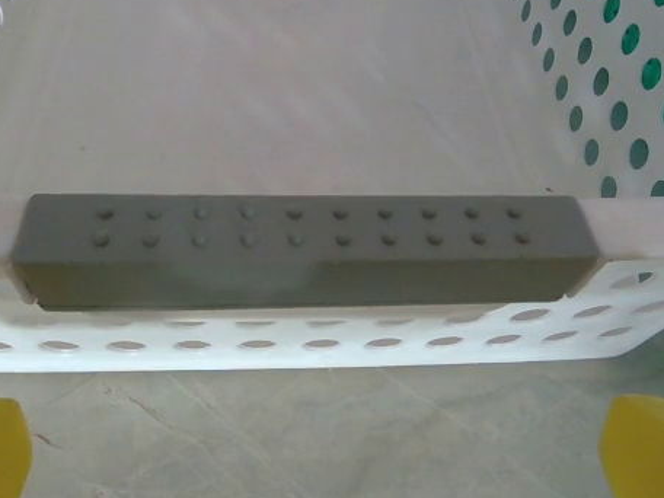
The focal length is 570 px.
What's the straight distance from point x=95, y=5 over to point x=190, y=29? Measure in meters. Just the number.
0.04
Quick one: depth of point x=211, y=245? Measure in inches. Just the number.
3
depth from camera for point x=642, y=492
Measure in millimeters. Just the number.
88
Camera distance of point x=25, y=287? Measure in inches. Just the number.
3
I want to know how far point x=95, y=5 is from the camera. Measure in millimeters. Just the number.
224
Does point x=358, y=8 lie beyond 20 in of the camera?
no
